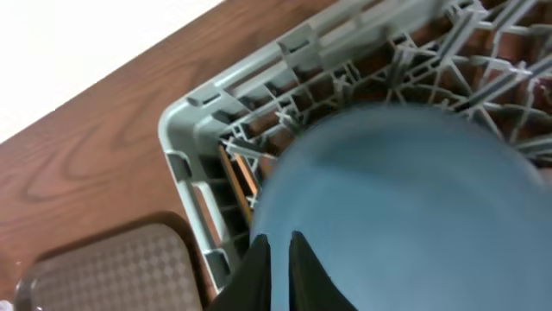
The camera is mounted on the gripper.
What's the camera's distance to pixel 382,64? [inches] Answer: 11.7 inches
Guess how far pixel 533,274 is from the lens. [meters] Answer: 0.162 meters
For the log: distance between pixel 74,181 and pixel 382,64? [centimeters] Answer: 44.8 centimeters
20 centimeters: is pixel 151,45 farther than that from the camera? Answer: Yes
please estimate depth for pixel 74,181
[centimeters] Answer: 41.2 centimeters
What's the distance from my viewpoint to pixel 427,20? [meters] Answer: 0.280 meters
